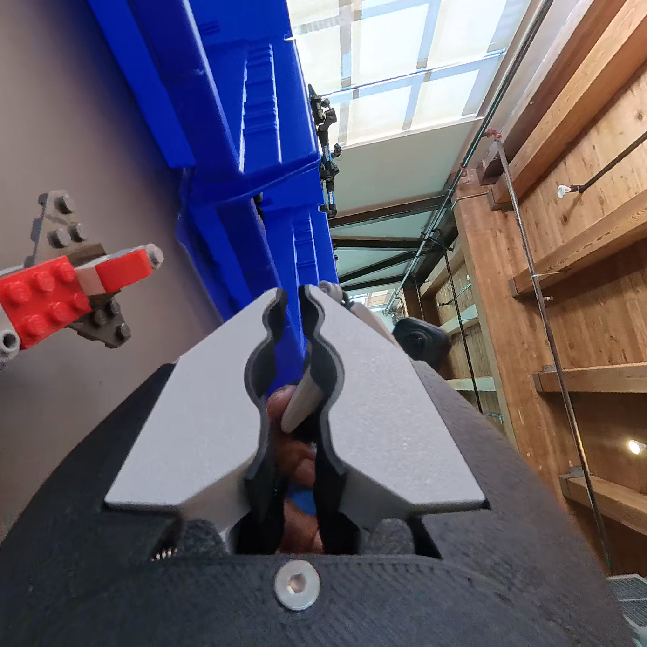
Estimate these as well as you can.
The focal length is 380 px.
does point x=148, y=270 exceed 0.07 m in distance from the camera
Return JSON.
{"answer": true}

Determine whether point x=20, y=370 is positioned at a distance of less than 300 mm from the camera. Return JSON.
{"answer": true}

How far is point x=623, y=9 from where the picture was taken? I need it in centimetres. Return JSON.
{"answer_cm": 280.0}

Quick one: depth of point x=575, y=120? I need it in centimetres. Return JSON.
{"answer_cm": 362.5}

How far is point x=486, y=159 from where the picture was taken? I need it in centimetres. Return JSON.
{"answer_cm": 506.1}

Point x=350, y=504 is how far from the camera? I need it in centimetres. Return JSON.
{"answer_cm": 7.1}

